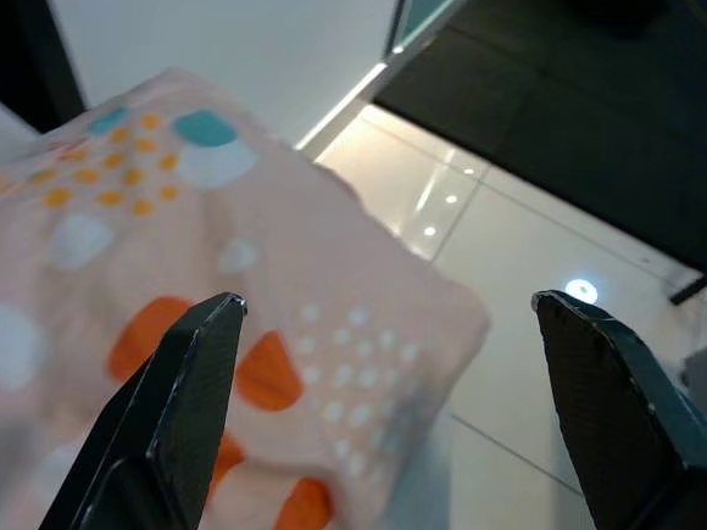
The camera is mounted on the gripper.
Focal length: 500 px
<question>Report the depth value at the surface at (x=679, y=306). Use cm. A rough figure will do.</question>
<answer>115 cm</answer>
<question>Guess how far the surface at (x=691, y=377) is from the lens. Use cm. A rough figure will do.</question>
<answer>91 cm</answer>
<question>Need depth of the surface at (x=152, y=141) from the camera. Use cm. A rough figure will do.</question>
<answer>36 cm</answer>
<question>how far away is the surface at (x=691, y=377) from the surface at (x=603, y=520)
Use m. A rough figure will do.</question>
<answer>1.03 m</answer>
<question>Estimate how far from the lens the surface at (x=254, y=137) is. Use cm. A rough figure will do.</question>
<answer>42 cm</answer>
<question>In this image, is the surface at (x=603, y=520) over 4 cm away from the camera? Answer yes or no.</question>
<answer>yes</answer>
